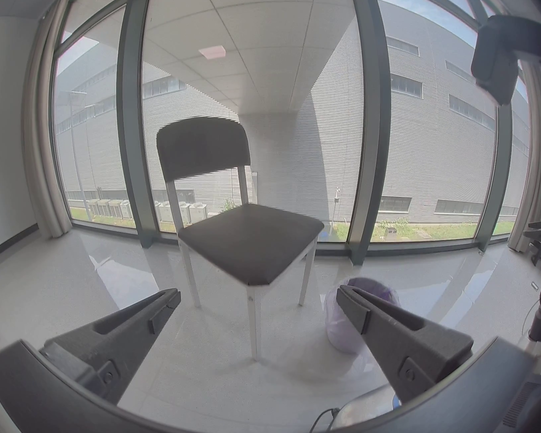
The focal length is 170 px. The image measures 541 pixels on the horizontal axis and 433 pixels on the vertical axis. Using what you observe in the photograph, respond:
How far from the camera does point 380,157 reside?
76.3 centimetres

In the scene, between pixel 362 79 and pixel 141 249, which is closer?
pixel 362 79

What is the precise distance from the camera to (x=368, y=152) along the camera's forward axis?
2.763 ft

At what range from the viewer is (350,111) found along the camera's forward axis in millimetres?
822

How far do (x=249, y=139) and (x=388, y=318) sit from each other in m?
0.993

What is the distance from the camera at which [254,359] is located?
52.6 centimetres

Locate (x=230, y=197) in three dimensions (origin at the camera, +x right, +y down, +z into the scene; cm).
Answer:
(-24.6, -11.7, 103.7)

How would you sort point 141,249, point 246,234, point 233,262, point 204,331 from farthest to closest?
point 141,249
point 204,331
point 246,234
point 233,262

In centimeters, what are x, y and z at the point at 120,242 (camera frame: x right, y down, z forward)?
(-119.5, 23.4, 108.3)

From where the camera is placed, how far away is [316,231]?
1.765ft

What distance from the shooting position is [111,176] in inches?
40.09

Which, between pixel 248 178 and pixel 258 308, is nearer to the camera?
pixel 258 308

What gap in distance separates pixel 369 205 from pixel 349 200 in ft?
0.557

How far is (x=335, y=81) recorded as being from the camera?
759mm

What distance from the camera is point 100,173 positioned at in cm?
101.0

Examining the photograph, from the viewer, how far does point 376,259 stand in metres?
1.059

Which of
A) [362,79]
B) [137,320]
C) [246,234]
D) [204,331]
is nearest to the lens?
[137,320]

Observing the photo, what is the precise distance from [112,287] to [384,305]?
1.200m

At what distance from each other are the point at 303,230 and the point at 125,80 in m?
1.295

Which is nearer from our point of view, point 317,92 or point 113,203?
point 317,92

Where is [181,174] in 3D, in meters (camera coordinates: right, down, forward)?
(-0.280, -0.132, 0.492)

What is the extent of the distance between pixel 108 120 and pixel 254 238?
4.723ft

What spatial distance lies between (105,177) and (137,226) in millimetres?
587
